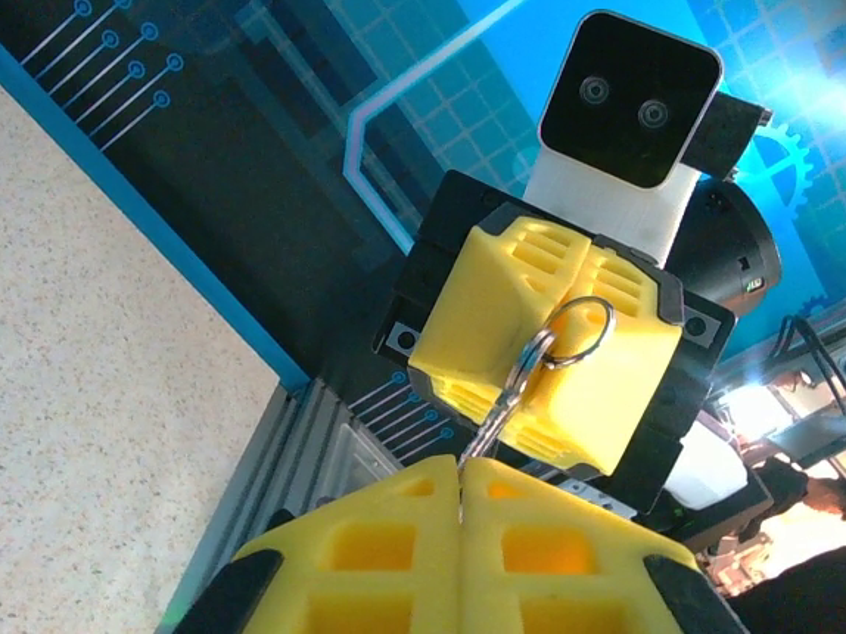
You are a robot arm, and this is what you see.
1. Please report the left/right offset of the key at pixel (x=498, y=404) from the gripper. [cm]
Right 0.6 cm.
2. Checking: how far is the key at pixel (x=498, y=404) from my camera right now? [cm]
9.8 cm.
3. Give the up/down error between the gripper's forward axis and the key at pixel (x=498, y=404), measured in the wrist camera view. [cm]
Up 0.9 cm.
